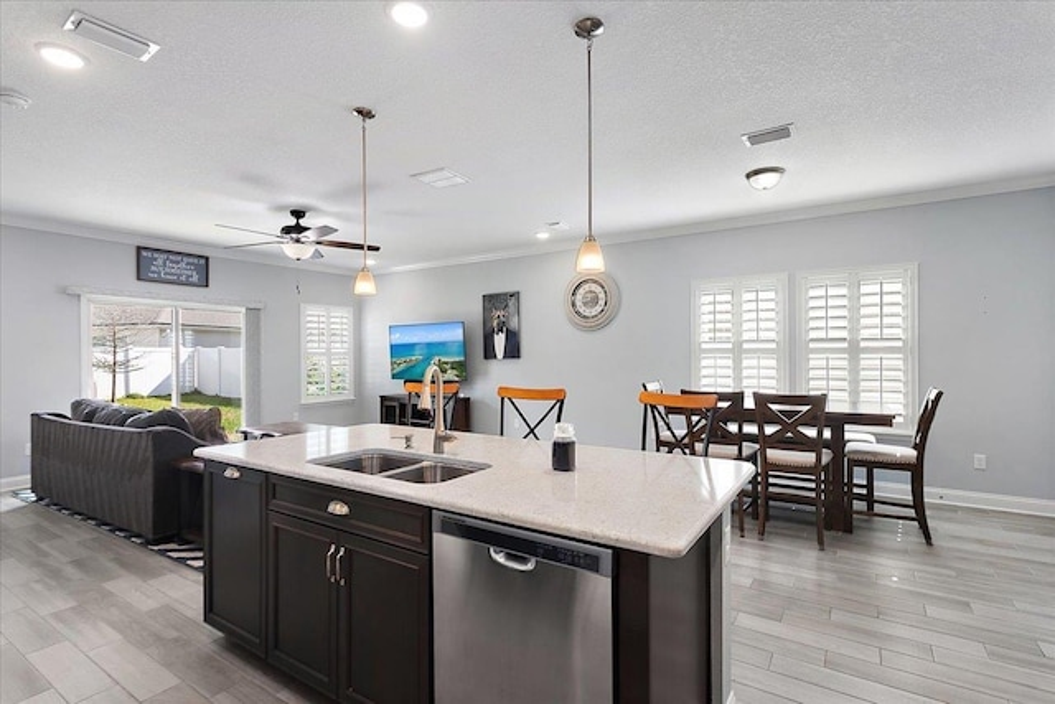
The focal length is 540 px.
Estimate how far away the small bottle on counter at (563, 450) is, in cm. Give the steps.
Edges: (563, 422), (562, 472)
True size ≈ 18.0 cm
Size in the image = sqrt((563 - 562)^2 + (472 - 422)^2) = 50 px
Distance from the camera = focal length * true size / size in the image = 540 * 18.0 / 50 = 194.4 cm
